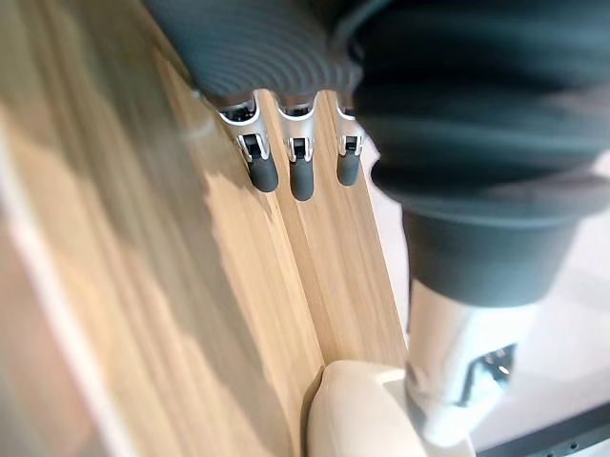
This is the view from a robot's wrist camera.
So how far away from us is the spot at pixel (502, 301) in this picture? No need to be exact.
Somewhere near 2 inches.

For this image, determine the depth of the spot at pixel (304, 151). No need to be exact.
About 5 inches.

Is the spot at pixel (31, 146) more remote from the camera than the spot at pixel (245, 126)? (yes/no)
no

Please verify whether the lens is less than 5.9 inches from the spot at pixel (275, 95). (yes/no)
yes

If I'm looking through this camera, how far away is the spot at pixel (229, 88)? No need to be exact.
Its depth is about 3 inches.

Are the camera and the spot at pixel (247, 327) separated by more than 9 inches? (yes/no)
no

